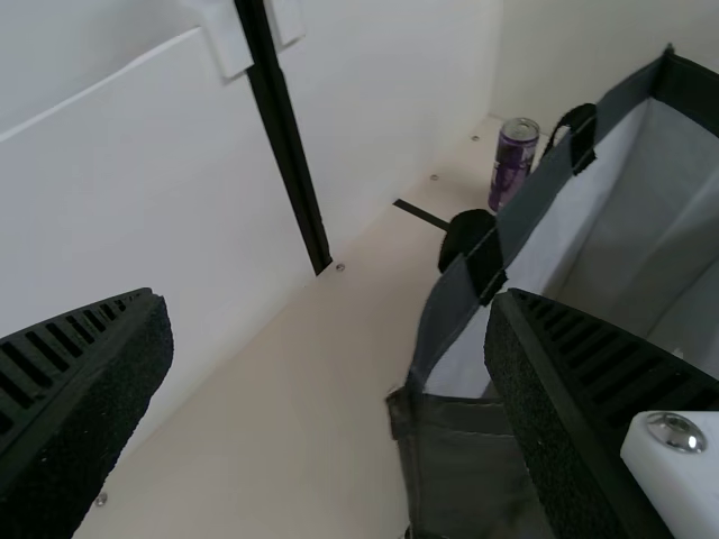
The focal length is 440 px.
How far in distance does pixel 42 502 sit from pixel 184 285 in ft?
1.529

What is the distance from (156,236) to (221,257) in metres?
0.095

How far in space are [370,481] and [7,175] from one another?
46.3cm

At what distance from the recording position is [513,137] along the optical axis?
2.005 ft

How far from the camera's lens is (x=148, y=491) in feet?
1.764

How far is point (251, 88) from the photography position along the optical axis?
1.466 ft

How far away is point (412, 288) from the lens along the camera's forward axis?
0.662 m

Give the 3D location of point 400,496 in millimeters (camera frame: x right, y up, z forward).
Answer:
(47, -268, 499)

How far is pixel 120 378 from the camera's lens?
89mm

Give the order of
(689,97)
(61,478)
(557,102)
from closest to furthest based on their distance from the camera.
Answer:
1. (61,478)
2. (689,97)
3. (557,102)

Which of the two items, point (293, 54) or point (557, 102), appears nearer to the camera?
point (293, 54)

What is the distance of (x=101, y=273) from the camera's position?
0.421 m

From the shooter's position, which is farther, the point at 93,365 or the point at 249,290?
the point at 249,290

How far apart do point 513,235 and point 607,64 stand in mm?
610

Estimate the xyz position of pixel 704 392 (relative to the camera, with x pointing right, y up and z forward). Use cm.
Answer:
(5.8, -2.2, 7.2)

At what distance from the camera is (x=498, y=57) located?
0.792m

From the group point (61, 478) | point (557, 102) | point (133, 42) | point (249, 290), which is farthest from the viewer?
point (557, 102)

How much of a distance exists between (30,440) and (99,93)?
0.359 metres

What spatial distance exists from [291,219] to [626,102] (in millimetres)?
414

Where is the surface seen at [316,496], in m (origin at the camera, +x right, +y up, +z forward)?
(-0.051, -0.274, 0.509)

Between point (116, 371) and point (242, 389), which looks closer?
point (116, 371)

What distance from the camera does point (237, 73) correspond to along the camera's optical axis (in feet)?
1.405

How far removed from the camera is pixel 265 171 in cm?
51.7
